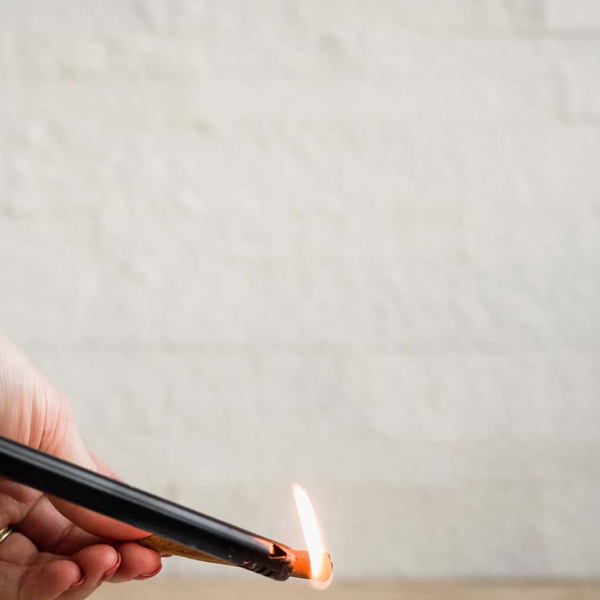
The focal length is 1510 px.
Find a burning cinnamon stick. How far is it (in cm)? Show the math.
Location: (198, 557)
Edge pixels: (137, 542), (331, 569)
Span in the image = √((331 − 137)² + (569 − 542)²) = 196 px
Real span ≈ 7.3 cm
Depth = focal length × real span / span in the image = 1510 × 7.3 / 196 = 56.2 cm
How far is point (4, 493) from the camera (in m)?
0.634
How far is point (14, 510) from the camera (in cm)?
64.1
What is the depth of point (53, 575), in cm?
58.5
